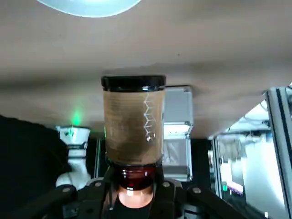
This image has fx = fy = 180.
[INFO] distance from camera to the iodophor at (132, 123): 0.11 m
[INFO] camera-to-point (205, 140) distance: 1.67 m
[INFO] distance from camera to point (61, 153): 1.17 m
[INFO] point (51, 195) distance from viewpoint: 0.10 m
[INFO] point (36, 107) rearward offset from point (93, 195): 0.65 m
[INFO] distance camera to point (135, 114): 0.11 m
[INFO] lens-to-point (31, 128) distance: 1.03 m
